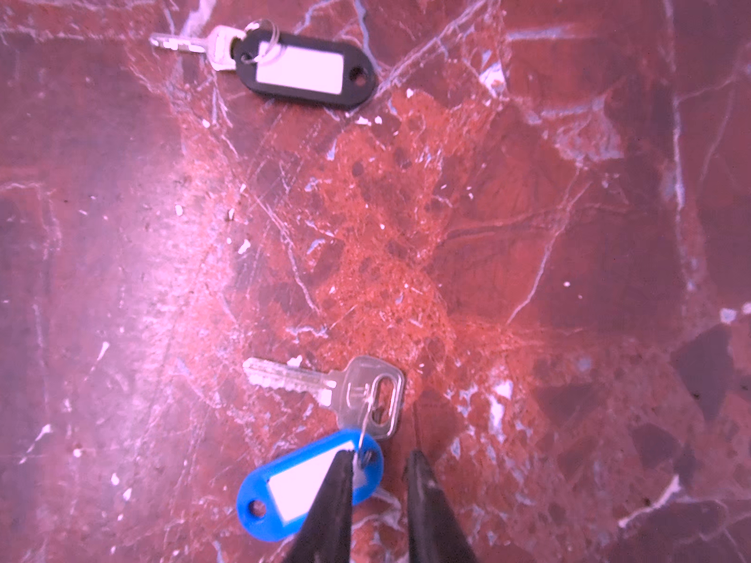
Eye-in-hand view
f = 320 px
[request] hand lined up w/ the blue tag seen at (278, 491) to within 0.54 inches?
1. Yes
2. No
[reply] 2
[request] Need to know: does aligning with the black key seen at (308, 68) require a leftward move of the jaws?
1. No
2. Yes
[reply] 2
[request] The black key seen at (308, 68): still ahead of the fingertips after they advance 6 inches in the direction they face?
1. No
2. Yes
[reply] 1
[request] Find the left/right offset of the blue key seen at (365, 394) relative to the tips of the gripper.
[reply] Left: 0.1 inches.
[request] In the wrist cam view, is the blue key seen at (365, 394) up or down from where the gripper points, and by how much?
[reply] Up: 0.3 inches.
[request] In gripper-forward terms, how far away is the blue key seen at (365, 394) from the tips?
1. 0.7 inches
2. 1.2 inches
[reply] 1
